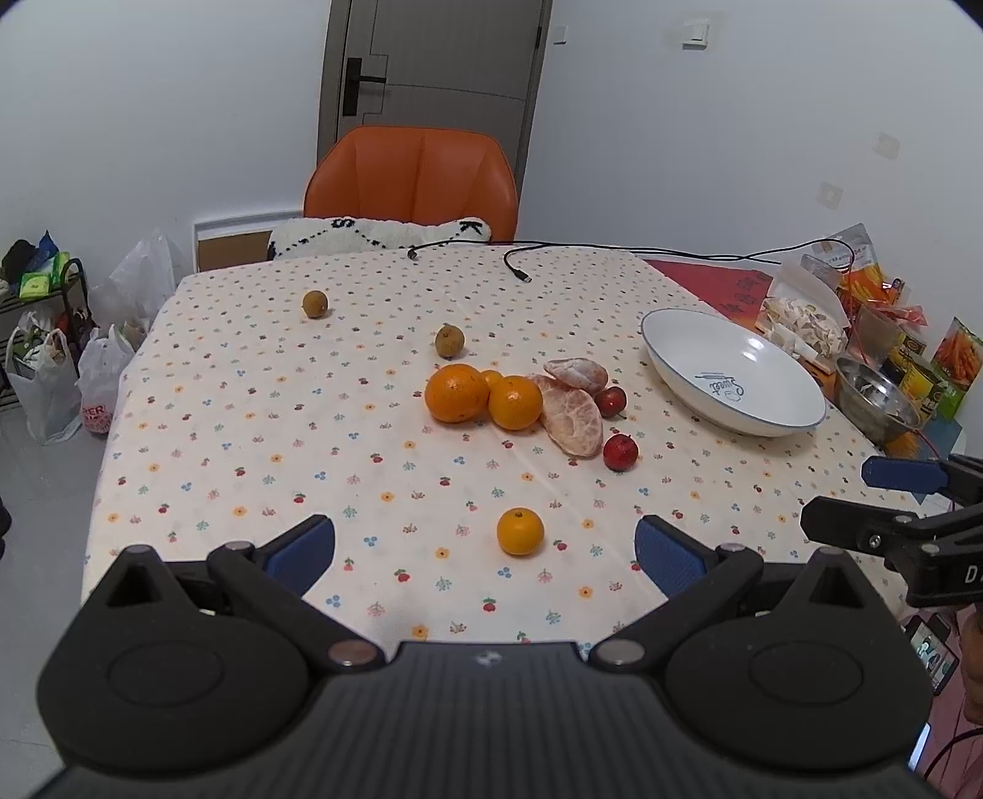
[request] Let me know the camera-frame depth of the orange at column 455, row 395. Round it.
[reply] 12 inches
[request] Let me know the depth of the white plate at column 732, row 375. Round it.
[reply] 17 inches
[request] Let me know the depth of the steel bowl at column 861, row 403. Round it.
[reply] 15 inches
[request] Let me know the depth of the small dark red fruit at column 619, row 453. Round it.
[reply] 12 inches
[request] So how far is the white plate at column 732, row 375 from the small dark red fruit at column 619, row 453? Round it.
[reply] 9 inches
